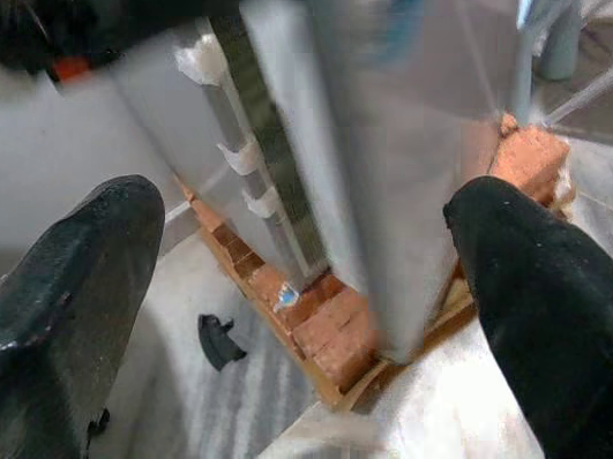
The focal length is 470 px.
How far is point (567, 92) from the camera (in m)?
1.06
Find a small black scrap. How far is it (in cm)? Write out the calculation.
Location: (216, 340)
Endpoints: (209, 314), (228, 362)
Size in the image = √((228 - 209)² + (362 - 314)²) = 52 px
Actual size ≈ 10.1 cm
Depth = focal length × actual size / size in the image = 470 × 10.1 / 52 = 91.3 cm
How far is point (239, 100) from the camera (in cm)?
37.9
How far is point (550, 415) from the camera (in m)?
0.07
